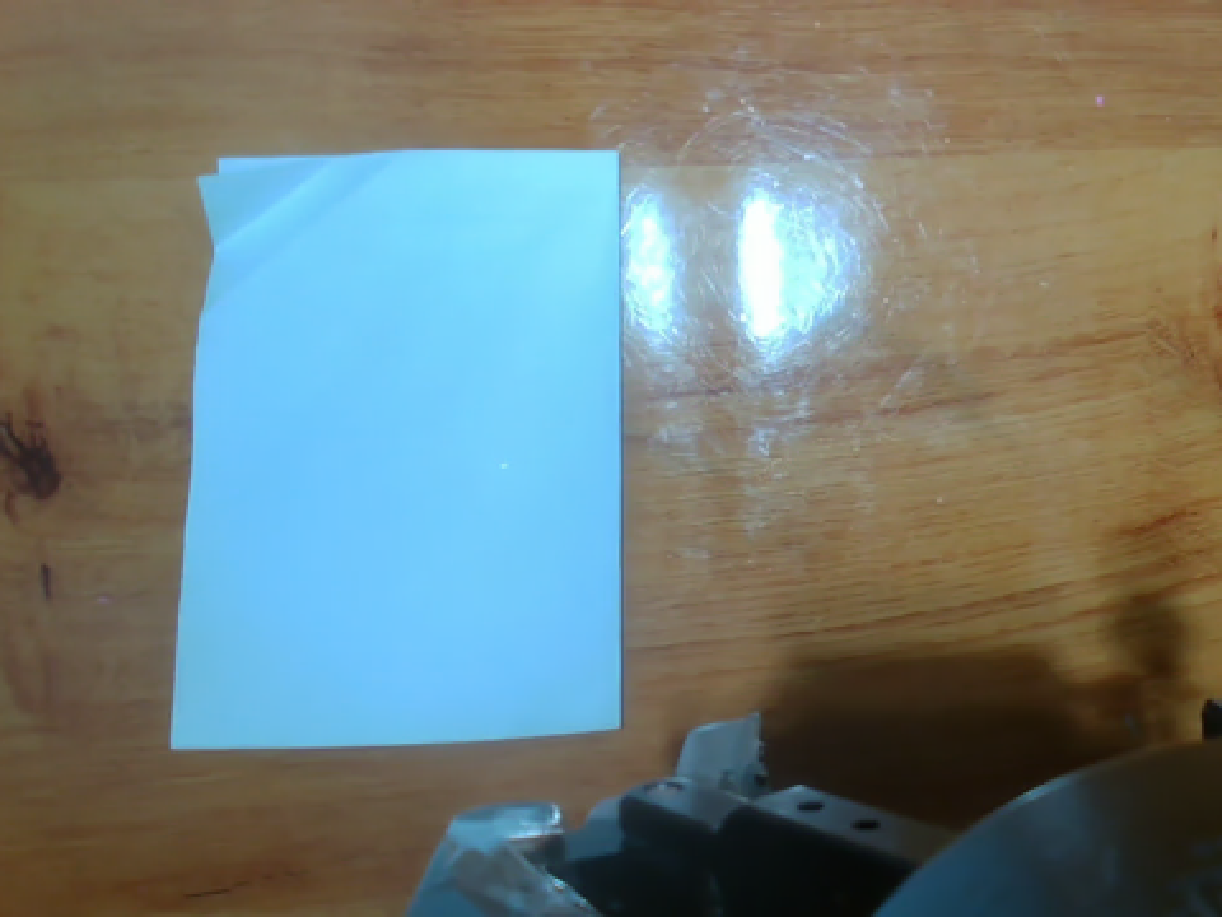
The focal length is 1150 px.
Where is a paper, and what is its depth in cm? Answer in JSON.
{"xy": [406, 571], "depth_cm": 42.2}
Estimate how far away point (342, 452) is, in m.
0.42
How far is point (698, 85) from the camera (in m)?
0.42
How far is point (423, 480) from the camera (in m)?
0.42
